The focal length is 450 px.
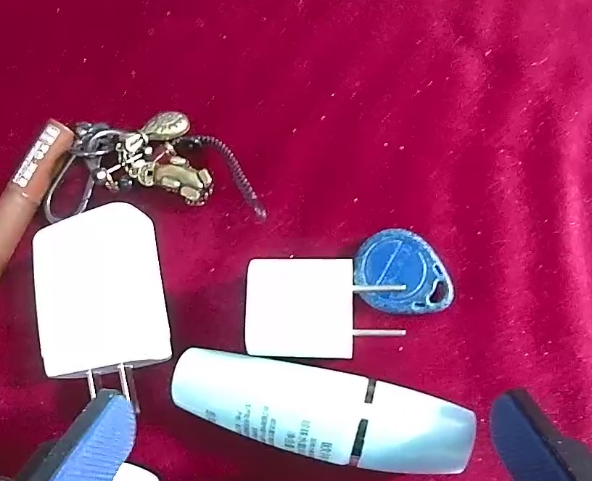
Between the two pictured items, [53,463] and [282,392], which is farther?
[282,392]

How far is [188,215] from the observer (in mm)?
156

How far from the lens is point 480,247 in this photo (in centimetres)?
14.3

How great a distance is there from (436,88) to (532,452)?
5.25 inches

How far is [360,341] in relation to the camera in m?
0.138

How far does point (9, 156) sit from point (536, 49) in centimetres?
24.3

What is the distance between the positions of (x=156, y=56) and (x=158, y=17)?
26 millimetres

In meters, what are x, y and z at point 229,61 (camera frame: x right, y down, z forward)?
(-0.028, -0.074, 0.174)

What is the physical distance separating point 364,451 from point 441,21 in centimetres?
17.0

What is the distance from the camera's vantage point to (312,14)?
177mm

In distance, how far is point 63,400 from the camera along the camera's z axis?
0.140 metres

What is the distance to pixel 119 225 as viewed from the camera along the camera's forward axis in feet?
0.439

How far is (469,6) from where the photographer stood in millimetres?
172

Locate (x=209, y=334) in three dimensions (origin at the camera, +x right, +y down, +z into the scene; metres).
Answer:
(-0.029, 0.031, 0.143)

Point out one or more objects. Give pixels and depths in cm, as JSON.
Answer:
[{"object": "brown lip-gloss tube", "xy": [24, 202], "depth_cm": 15.4}, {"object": "crimson velvet seat", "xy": [470, 67], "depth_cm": 16.3}, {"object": "large white charger", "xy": [100, 289], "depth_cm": 12.9}, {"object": "pale blue tube", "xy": [325, 412], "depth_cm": 11.4}, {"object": "blue key fob", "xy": [401, 274], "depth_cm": 13.7}, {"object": "small white plug", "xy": [299, 307], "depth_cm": 12.3}]

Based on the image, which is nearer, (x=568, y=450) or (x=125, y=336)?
(x=568, y=450)

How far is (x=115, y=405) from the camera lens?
101 mm

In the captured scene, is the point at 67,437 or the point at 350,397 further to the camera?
the point at 350,397
